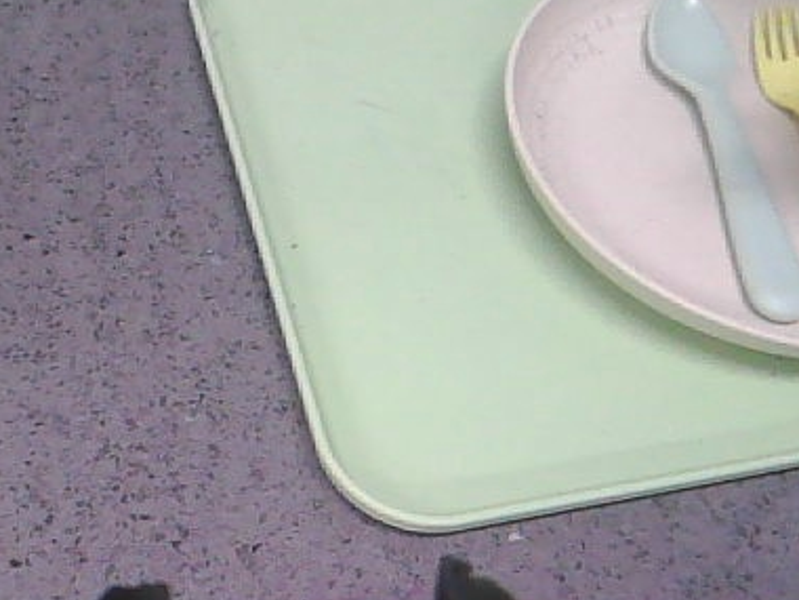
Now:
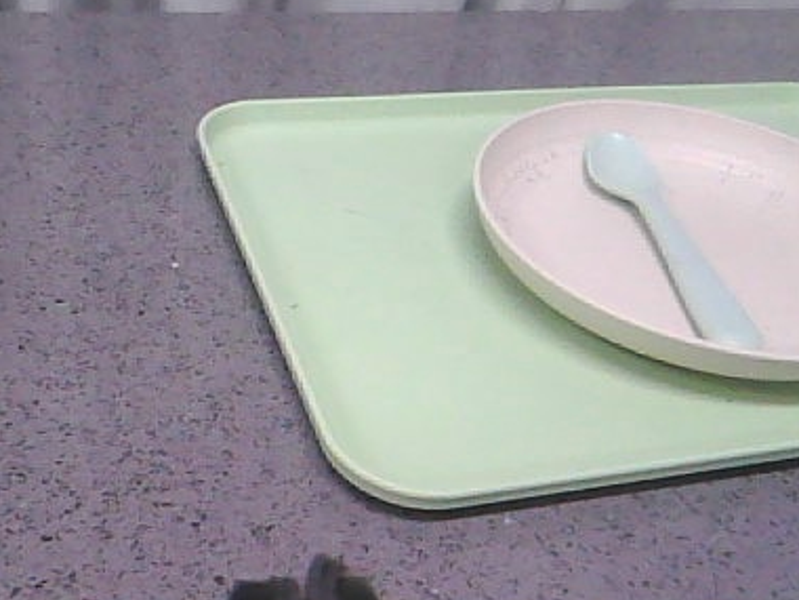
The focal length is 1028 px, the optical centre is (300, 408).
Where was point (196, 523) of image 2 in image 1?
[177, 541]
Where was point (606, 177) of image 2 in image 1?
[667, 56]
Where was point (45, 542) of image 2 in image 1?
[14, 567]
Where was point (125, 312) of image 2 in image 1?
[102, 252]
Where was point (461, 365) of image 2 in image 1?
[478, 327]
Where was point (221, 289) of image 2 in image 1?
[213, 219]
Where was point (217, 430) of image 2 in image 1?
[203, 417]
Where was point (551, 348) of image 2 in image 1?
[582, 302]
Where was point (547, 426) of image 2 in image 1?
[568, 410]
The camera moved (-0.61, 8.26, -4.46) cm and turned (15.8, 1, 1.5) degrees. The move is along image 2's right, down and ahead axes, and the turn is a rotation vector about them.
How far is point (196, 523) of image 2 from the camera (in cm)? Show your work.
Match in image 1: (177, 541)
Lens distortion: small
Without the rotation = (177, 541) rotated by (-15.8, -1, -1.5) degrees = (156, 853)
Disparity in y = 853 − 523 = 330 px
Pixels from centre = 853 − 408 = 445 px
Depth = (focal length × move down − pixels from centre × move ahead) ÷ disparity = (1028 × 8.26 − 445 × (-4.46)) ÷ 330 = (8491.28 − (-1984.7)) ÷ 330 = 10475.98 ÷ 330 = 31.7 cm
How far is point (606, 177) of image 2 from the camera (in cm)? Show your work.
Match in image 1: (667, 56)
Lens distortion: small
Without the rotation = (667, 56) rotated by (-15.8, -1, -1.5) degrees = (623, 345)
Disparity in y = 345 − 177 = 168 px
Pixels from centre = 345 − 408 = -63 px
Depth = (focal length × move down − pixels from centre × move ahead) ÷ disparity = (1028 × 8.26 − (-63) × (-4.46)) ÷ 168 = (8491.28 − 280.98) ÷ 168 = 8210.3 ÷ 168 = 48.9 cm
